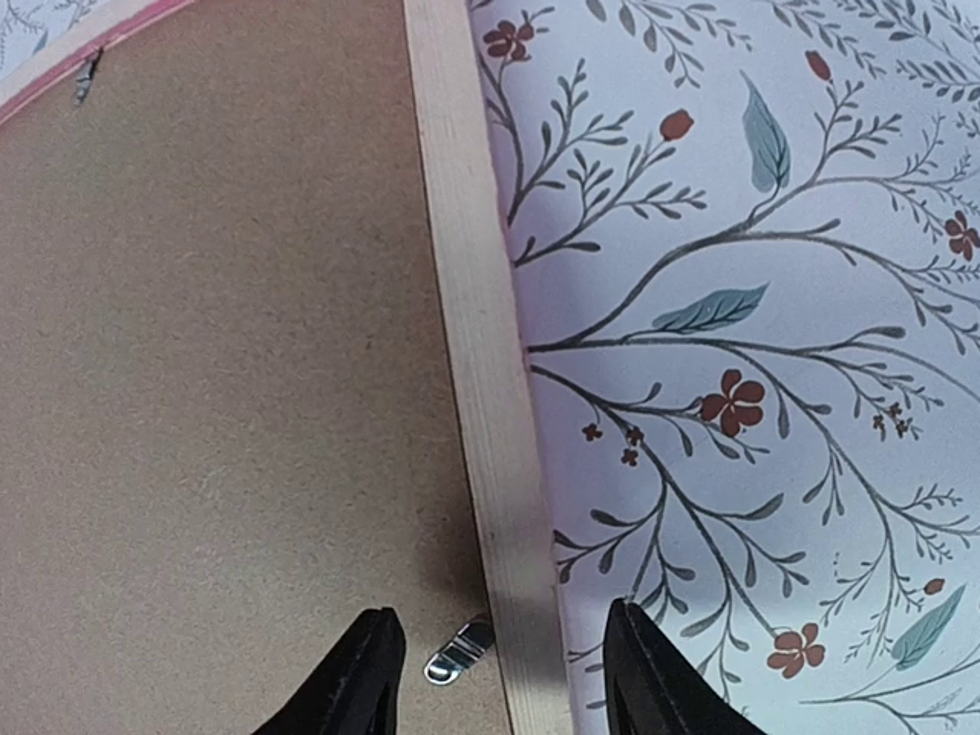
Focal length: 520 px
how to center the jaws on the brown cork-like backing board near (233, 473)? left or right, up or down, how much 65 mm to the left; 14 mm up.
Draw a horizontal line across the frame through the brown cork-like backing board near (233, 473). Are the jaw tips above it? No.
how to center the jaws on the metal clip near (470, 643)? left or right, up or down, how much 7 mm to the left; 20 mm down.
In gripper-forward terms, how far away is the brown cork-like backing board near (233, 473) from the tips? 31 mm.
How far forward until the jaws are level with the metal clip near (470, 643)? 11 mm.
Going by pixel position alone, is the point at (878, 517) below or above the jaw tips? Above.
